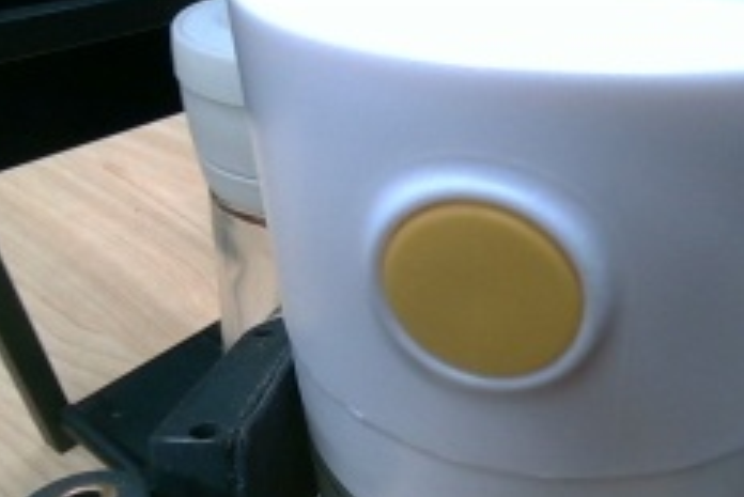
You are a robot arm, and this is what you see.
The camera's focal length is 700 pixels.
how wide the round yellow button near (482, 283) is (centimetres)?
1.2
